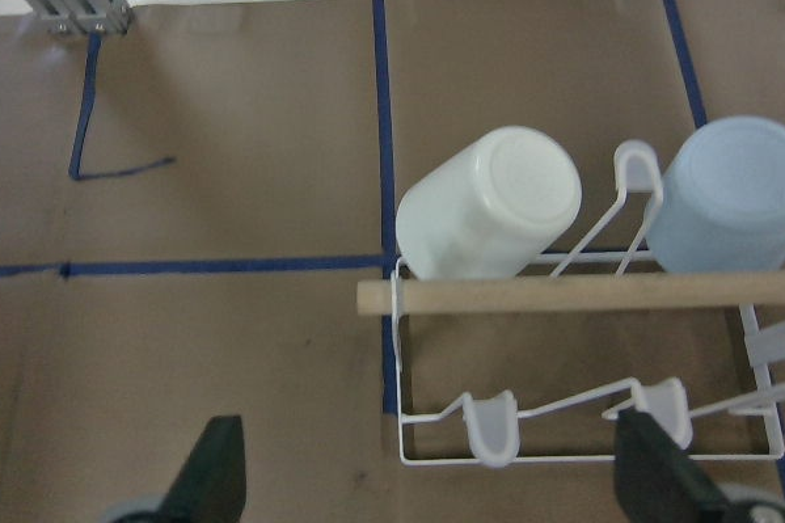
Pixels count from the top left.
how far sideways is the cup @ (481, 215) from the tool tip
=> 1.3 inches right, roughly.
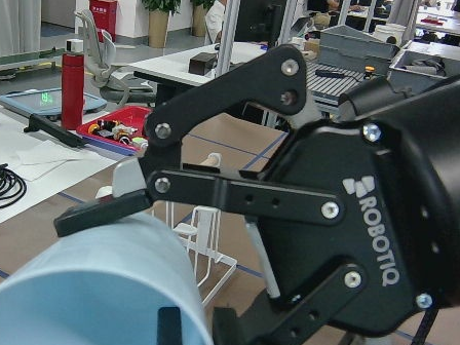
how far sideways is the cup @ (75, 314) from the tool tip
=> 2.0 inches left, roughly.
